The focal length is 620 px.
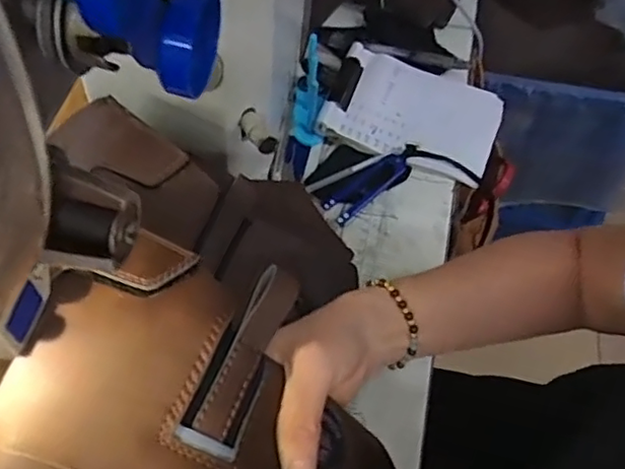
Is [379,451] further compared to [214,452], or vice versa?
[379,451]

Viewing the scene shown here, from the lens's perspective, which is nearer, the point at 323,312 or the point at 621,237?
the point at 323,312

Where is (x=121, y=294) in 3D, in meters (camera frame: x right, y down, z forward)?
(-0.082, 0.026, 0.269)

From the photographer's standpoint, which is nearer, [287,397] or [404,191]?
[287,397]

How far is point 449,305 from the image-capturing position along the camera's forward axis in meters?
0.38

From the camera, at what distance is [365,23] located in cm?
60.3

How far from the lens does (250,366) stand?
27.4cm

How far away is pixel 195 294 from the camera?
0.921ft

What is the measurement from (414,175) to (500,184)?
99 mm

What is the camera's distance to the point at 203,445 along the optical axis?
0.26 meters

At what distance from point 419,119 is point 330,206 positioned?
0.437ft

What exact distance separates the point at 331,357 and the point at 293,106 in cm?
30.5

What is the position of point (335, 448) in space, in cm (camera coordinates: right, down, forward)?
(1.1, 10.6, 31.0)

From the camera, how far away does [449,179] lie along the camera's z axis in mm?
513

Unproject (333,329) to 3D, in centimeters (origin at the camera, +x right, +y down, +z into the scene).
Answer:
(1.1, 4.8, 31.8)

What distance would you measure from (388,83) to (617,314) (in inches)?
10.73

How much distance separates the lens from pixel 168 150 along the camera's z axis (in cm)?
37.9

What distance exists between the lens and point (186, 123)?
449 millimetres

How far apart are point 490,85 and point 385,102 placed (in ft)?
0.97

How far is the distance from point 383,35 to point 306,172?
0.16 m

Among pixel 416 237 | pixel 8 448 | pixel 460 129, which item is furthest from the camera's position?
pixel 460 129

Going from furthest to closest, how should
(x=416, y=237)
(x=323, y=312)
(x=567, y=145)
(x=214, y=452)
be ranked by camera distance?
1. (x=567, y=145)
2. (x=416, y=237)
3. (x=323, y=312)
4. (x=214, y=452)

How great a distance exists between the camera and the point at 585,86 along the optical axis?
76.6cm
